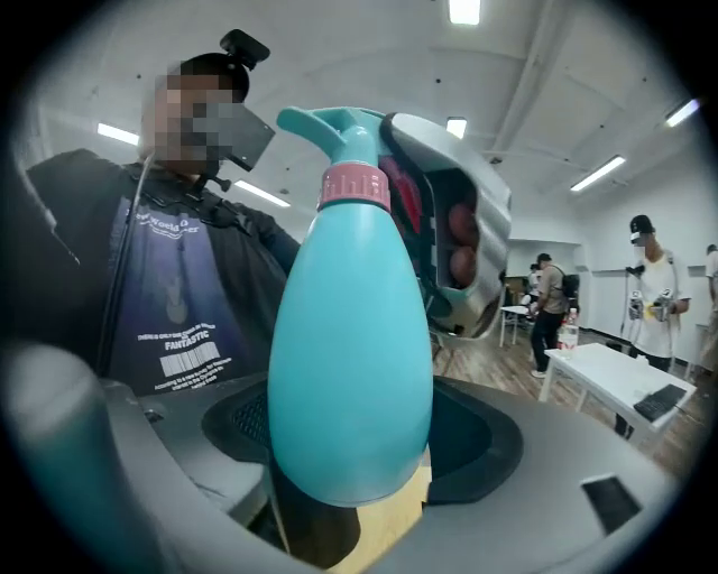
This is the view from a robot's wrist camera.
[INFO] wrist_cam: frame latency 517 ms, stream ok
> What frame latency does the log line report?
The log line reports a frame latency of 517 ms.
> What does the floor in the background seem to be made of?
It seems to be made of wood or wood-look planks.
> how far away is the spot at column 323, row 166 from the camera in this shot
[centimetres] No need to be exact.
363 cm.
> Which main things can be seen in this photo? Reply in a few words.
Spray bottle, gripper, people, white tables, ceiling lights
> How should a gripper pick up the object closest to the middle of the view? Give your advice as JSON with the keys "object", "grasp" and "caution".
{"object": "spray bottle", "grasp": "hold it around the body or neck and keep it upright", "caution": "avoid pressing the trigger or squeezing too hard"}
